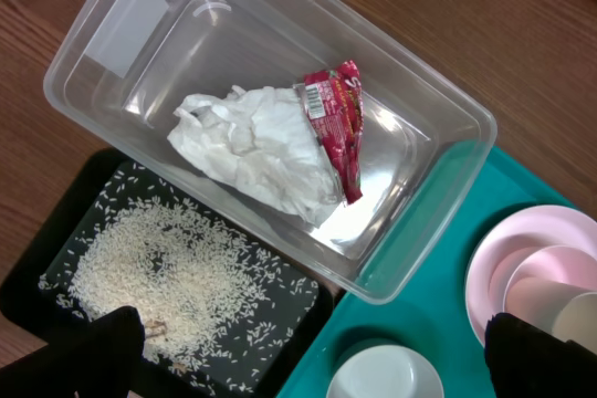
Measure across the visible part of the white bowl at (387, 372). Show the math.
Real size ≈ 10.6 cm
Opposite edges: (336, 371), (436, 371)
Apparent size = 436 - 336 = 100 px
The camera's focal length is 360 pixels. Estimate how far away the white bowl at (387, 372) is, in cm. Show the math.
Distance from the camera = focal length × real size / apparent size = 360 × 10.6 / 100 = 38.2 cm
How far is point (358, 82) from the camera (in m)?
0.335
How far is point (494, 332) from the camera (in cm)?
9.2
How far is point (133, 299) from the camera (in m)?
0.369
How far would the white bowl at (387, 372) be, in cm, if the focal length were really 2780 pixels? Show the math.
Distance from the camera = focal length × real size / apparent size = 2780 × 10.6 / 100 = 294.7 cm
